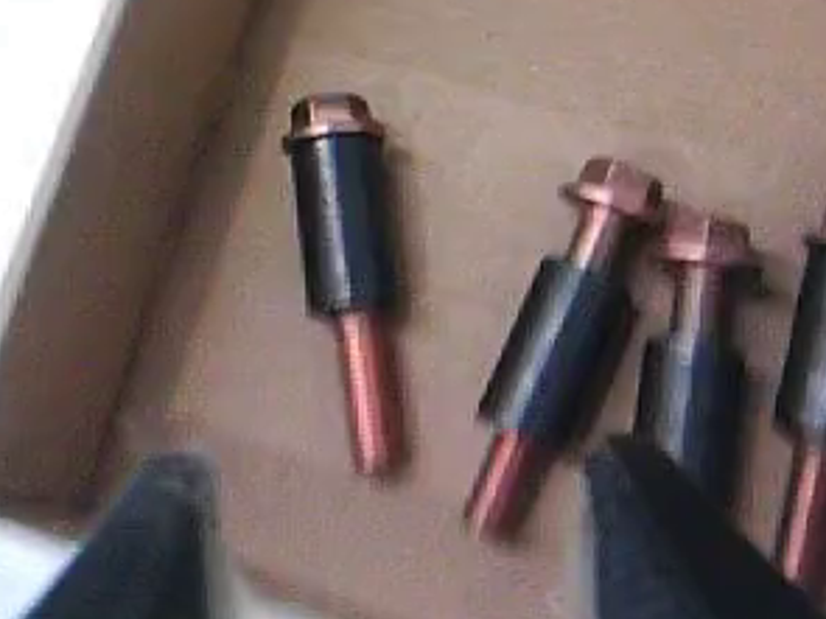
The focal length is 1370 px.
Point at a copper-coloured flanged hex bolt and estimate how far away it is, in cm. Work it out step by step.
Pixel: (569, 334)
Edge pixels: (489, 536), (633, 165)
Span in the image = √((633 - 489)² + (536 - 165)²) = 398 px
Real span ≈ 7.6 cm
Distance = focal length × real span / span in the image = 1370 × 7.6 / 398 = 26.2 cm
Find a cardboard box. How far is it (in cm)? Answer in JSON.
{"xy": [788, 21], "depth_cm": 27.9}
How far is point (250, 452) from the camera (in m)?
0.274
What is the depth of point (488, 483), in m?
0.260
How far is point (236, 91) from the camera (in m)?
0.294
